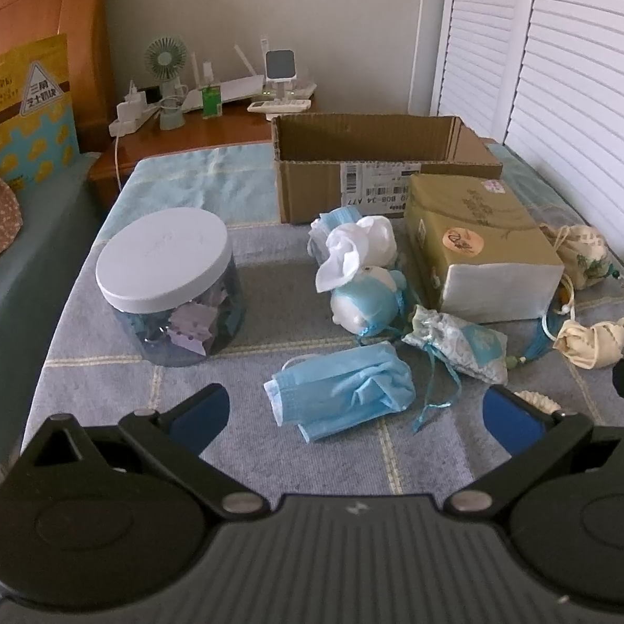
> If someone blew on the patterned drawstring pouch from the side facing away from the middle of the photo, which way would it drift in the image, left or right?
left
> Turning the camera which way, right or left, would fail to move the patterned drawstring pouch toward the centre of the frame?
left
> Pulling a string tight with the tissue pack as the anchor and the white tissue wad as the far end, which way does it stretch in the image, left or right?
left
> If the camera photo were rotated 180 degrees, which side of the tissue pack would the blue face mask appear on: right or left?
right
